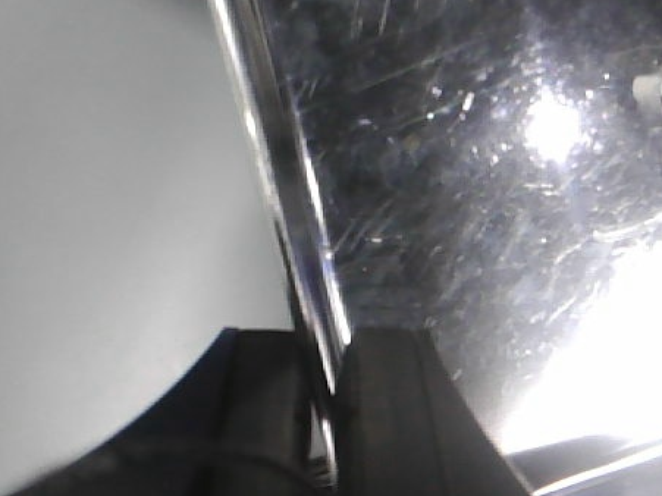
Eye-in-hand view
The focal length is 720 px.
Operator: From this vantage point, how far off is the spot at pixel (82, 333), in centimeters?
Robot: 116.4
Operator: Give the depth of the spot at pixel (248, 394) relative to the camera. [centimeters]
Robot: 9.9
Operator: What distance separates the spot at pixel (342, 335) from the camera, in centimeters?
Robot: 14.8
